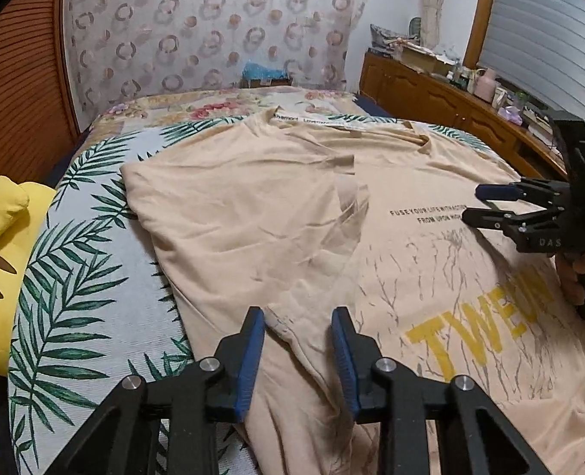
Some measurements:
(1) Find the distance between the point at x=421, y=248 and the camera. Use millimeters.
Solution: That's 179 mm.
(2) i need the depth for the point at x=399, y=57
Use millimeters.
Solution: Maybe 1539 mm.
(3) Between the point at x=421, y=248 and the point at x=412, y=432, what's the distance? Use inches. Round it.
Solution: About 6 in, straight-line.
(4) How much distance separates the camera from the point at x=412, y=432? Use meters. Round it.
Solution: About 0.05 m from the camera.
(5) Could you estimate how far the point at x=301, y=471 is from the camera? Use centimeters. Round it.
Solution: Roughly 8 cm.
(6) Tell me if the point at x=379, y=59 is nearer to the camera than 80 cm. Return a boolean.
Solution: false
